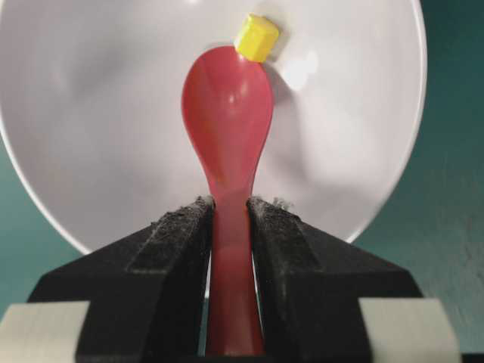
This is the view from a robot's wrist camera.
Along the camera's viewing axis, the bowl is 21 cm out.
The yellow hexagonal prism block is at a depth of 19 cm.
